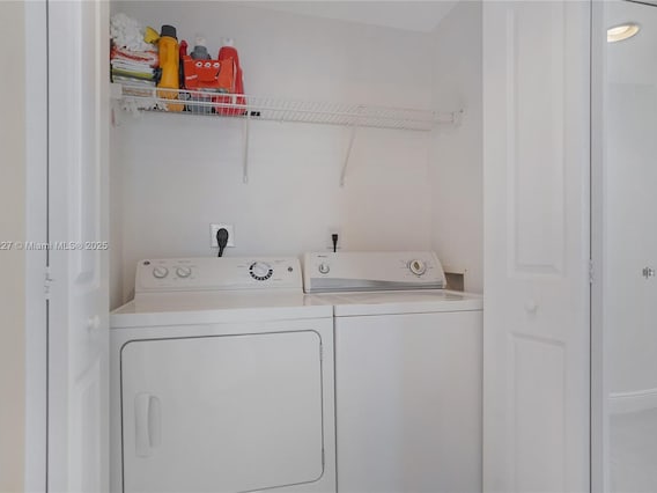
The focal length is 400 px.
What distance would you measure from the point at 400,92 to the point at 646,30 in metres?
1.35

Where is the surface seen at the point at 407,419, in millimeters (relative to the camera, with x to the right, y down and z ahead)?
(299, 653, 1496)

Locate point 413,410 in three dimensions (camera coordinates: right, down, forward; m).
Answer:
(0.32, 0.62, 1.50)

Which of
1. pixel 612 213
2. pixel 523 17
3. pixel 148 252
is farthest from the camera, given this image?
pixel 148 252

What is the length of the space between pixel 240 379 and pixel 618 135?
1371mm

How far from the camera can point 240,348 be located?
1343 mm

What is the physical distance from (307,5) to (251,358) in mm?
1823

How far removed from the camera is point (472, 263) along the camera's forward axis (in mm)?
1954

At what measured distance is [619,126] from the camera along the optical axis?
1.12m

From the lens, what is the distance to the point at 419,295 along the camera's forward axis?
1.79 m

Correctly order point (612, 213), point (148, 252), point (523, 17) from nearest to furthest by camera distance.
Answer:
point (612, 213) < point (523, 17) < point (148, 252)

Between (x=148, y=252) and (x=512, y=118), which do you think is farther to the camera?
(x=148, y=252)

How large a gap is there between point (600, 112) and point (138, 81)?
170 cm

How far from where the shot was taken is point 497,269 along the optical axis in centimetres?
144

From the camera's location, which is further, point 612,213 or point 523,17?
point 523,17

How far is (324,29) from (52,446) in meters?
2.21

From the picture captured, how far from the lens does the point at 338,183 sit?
7.29ft

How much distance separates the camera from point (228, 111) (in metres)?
1.94

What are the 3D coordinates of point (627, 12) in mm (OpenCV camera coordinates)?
(832, -652, 1101)

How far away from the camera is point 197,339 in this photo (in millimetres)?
1311

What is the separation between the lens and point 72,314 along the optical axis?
0.84 metres

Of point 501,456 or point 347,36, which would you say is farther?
point 347,36

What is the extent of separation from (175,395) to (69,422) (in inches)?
18.6
